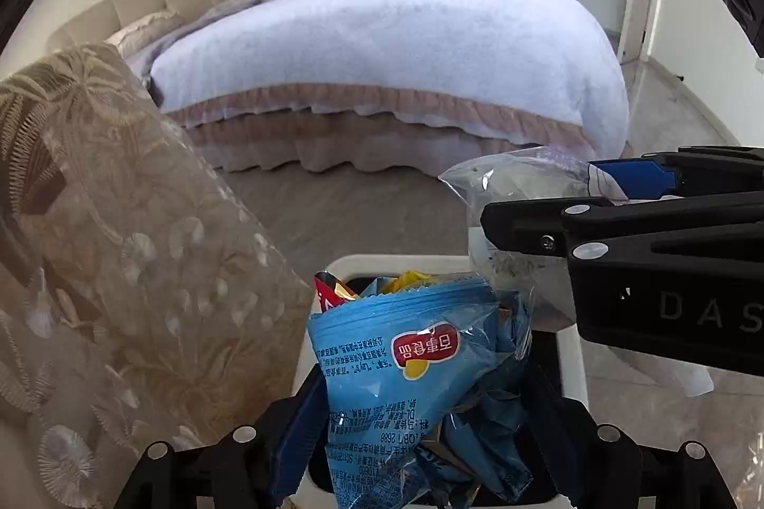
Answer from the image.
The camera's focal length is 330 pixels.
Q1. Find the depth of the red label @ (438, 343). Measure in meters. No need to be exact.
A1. About 0.09 meters

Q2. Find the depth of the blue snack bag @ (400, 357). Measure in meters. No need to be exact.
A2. About 0.09 meters

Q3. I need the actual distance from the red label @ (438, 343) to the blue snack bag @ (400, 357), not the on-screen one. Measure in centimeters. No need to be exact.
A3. About 1 centimeter

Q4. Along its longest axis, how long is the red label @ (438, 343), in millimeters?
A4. About 20 millimeters

